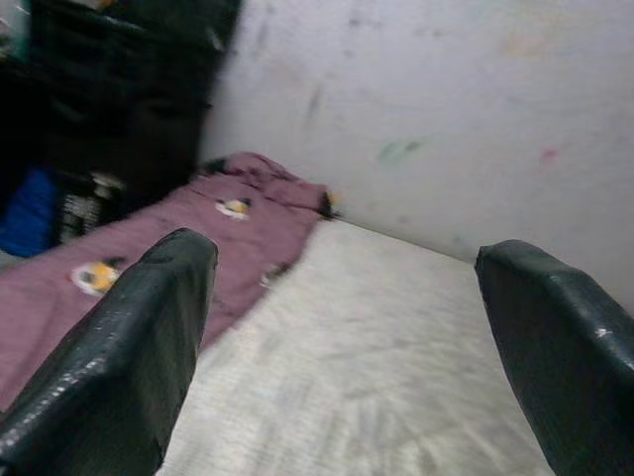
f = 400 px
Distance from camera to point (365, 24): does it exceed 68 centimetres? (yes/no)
Yes
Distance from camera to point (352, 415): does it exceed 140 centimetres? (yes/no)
No
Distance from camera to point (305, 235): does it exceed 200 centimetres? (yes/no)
No
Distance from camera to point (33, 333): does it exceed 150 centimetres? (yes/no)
No
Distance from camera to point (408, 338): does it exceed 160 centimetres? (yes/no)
No
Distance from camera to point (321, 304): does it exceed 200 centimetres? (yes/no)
No
